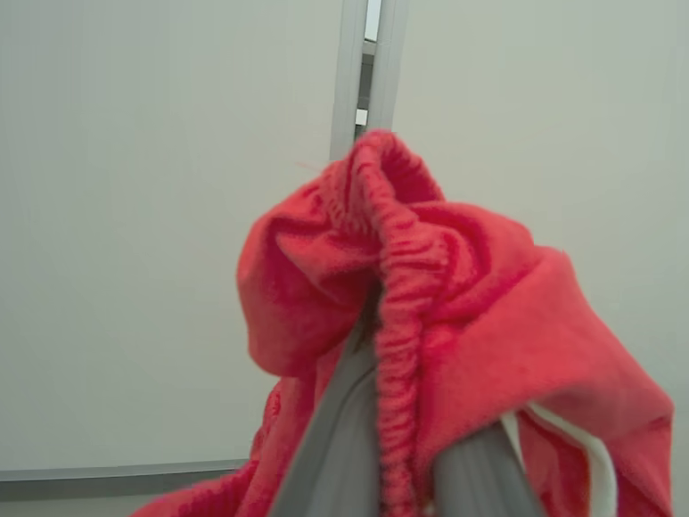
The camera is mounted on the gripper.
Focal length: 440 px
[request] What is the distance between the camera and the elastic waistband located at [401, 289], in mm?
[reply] It's about 74 millimetres away.
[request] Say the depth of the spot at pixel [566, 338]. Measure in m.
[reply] About 0.073 metres from the camera.
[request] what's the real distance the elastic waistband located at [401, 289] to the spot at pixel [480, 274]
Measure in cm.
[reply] Looks like 1.6 centimetres.
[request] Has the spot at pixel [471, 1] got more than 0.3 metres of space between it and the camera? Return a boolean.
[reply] true
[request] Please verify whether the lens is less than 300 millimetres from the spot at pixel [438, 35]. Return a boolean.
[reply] false
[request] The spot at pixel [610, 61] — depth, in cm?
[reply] Looks like 64.4 centimetres.
